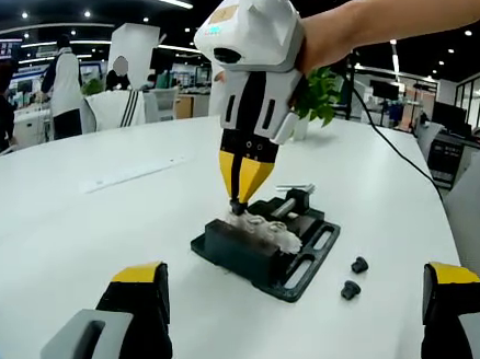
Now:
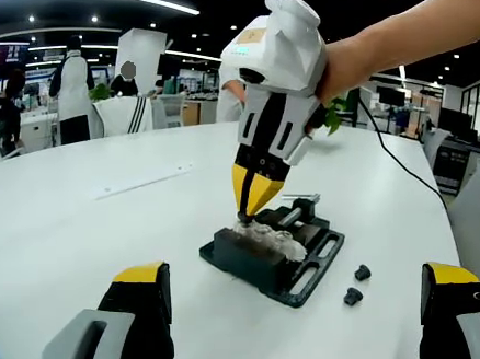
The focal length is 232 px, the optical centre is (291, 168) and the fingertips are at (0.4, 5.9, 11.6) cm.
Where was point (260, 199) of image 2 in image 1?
[251, 185]
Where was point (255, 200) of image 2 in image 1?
[246, 186]
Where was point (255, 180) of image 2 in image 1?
[244, 164]
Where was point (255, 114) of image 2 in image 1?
[236, 96]
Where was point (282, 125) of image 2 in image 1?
[264, 104]
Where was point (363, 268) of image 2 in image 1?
[360, 261]
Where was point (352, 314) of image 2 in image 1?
[350, 308]
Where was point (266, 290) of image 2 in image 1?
[260, 284]
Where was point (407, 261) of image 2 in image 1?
[404, 253]
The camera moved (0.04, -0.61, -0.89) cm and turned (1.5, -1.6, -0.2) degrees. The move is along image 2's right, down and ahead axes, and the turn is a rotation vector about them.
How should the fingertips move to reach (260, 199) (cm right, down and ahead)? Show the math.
In image 1: (251, 185)
Lens distortion: small
Corrected for the turn = (251, 185) rotated by (-1.5, 1.6, 0.2) degrees = (257, 191)
Shift in y = 191 − 199 = -8 px, too small to triangulate
Estimated depth ≈ 22.0 cm
Right of the camera = (x − centre x) × depth / focal length = (260 − 291) × 22.0 / 232 = -2.9 cm
Down from the camera = (y − centre y) × depth / focal length = (199 − 168) × 22.0 / 232 = 2.9 cm
Offset = (right, down, depth) − fingertips = (-2.9, 2.9, 22.0) − (0.4, 5.9, 11.6) = (-3.3, -3.0, 10.4) cm
Between the fingers? no
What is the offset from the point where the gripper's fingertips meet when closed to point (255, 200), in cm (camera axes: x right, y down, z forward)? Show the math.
In image 1: (246, 186)
Lens distortion: small
Corrected for the turn = (246, 186) rotated by (-1.5, 1.6, 0.2) degrees = (253, 192)
Shift in y = 192 − 200 = -8 px, too small to triangulate
Estimated depth ≈ 22.2 cm
Right of the camera = (x − centre x) × depth / focal length = (255 − 291) × 22.2 / 232 = -3.4 cm
Down from the camera = (y − centre y) × depth / focal length = (200 − 168) × 22.2 / 232 = 3.1 cm
Offset = (right, down, depth) − fingertips = (-3.4, 3.1, 22.2) − (0.4, 5.9, 11.6) = (-3.8, -2.8, 10.6) cm
Between the fingers? no
